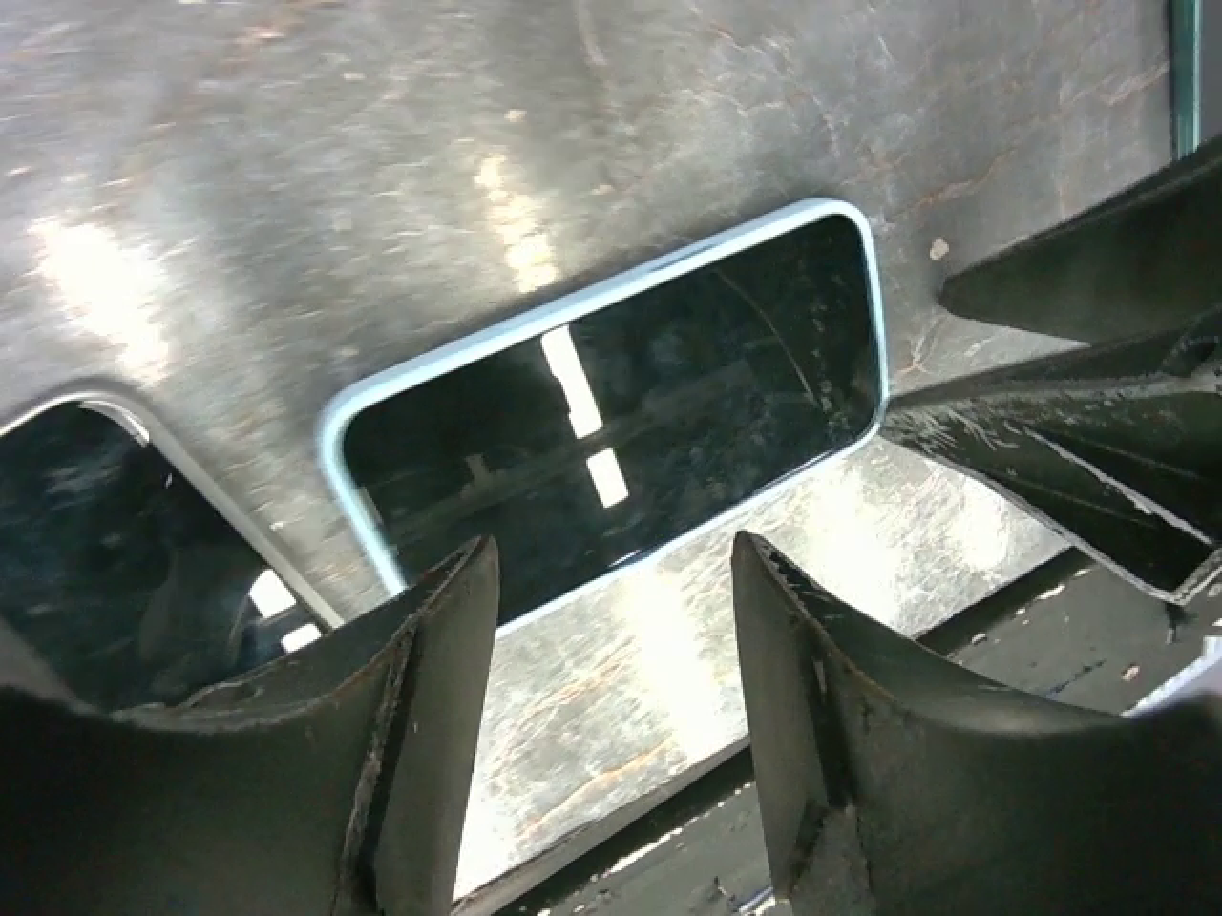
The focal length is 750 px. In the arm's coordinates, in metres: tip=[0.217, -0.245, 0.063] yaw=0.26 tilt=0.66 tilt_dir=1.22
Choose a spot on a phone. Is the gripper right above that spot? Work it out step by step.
Phone: pixel (604, 420)
Where the gripper would land: (542, 480)
Error right in the picture ≈ 0.017 m
Error up in the picture ≈ 0.013 m
Picture right, in the arm's axes = (cos(yaw), sin(yaw)) = (cos(0.26), sin(0.26)) = (0.966, 0.257)
Picture up, in the arm's axes = (-sin(yaw), cos(yaw)) = (-0.257, 0.966)
Move = error right × picture right + error up × picture up = 0.017 × (0.966, 0.257) + 0.013 × (-0.257, 0.966) = (0.013, 0.017) m
Goal = tip + move = (0.217, -0.245) + (0.013, 0.017) = (0.230, -0.228) m
Distance to move = √(0.013² + 0.017²) = 0.021 m
Lined up (within 0.02 m)? 0.021 ≥ 0.02, so no
